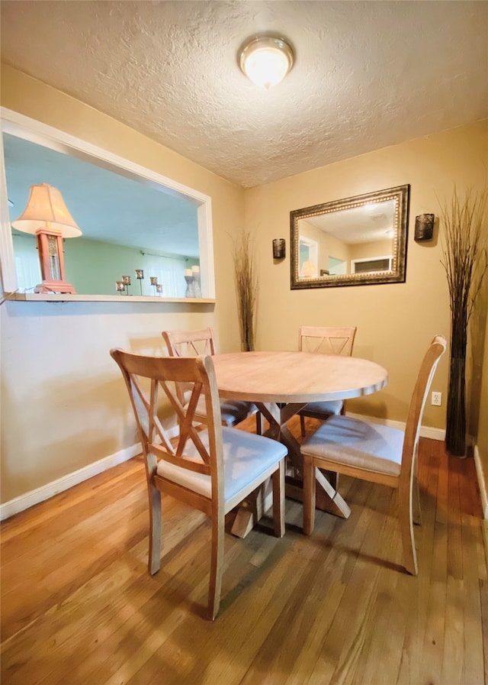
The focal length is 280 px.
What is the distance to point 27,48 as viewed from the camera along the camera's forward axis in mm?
1291

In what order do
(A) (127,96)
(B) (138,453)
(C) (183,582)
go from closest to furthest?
(C) (183,582)
(A) (127,96)
(B) (138,453)

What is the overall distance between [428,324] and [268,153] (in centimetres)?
186

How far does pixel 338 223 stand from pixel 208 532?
2.45 m

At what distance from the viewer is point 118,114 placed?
1.76 metres

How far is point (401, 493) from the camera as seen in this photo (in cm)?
106

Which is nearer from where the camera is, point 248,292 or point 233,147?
point 233,147

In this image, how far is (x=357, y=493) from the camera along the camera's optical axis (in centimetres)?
160

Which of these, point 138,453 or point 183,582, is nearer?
point 183,582

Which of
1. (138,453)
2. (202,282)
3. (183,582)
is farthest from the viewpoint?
(202,282)

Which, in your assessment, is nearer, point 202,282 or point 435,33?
point 435,33

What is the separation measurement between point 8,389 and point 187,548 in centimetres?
121

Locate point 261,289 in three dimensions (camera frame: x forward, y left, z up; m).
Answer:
(2.93, -0.19, 0.56)

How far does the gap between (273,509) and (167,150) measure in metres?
2.53

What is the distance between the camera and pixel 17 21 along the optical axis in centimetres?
116

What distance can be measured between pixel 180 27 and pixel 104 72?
0.50m

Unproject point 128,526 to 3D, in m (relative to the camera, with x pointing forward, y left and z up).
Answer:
(1.39, 0.58, -0.93)

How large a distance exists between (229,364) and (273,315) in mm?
1396

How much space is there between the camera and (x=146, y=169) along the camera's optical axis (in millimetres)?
1989

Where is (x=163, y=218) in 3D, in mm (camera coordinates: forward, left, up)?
(3863, 1128, 1744)

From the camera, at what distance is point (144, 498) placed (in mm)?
1599

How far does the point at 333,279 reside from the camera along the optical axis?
2477 mm

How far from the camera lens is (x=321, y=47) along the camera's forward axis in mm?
1314
